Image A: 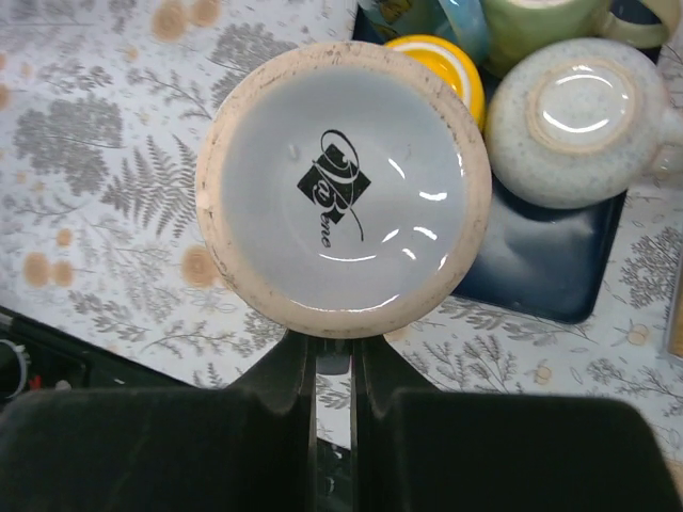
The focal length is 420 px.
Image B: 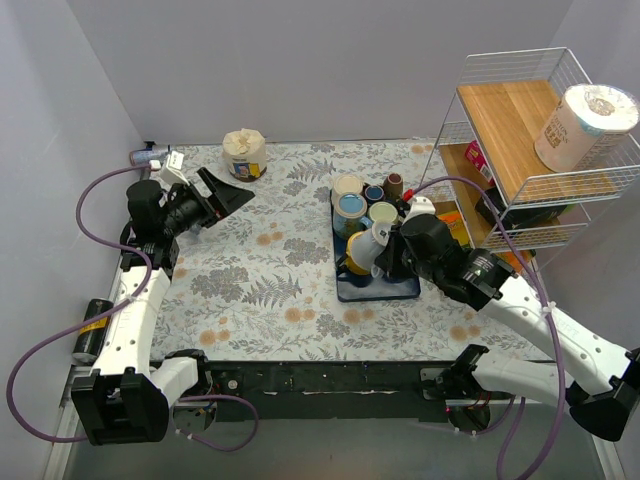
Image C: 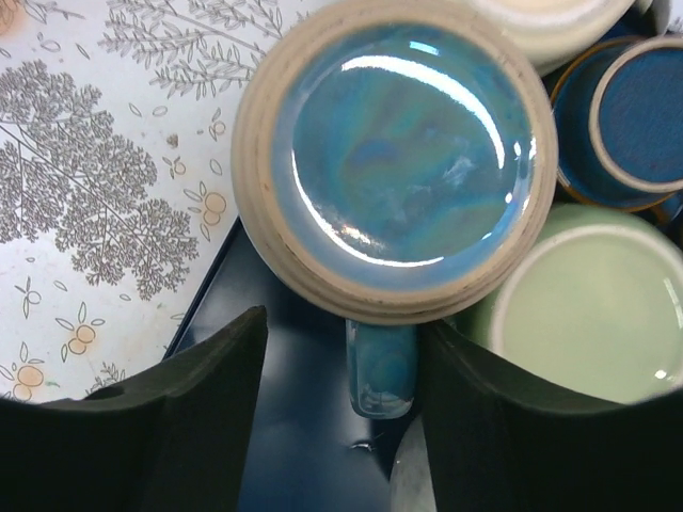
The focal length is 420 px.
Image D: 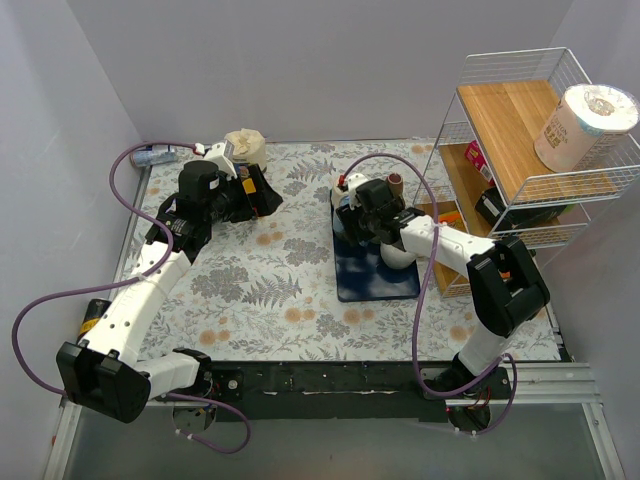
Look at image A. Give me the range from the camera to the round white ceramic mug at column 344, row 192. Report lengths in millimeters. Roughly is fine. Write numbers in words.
ninety-eight millimetres
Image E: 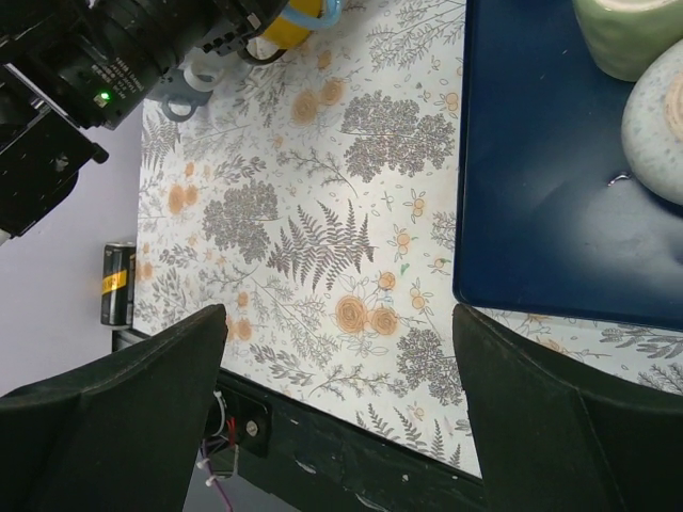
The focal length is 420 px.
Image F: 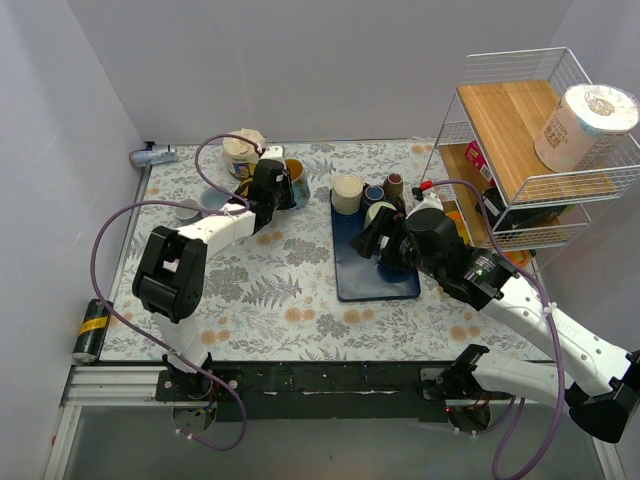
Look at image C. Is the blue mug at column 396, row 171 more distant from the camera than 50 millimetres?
yes
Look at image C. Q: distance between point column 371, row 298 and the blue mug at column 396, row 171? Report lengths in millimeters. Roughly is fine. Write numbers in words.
thirty-one millimetres
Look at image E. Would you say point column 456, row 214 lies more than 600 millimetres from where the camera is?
no
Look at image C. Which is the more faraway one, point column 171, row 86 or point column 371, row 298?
point column 171, row 86
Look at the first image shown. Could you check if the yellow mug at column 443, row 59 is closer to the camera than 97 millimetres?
no
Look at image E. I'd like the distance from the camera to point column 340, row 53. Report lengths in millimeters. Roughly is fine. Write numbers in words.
four hundred forty-one millimetres
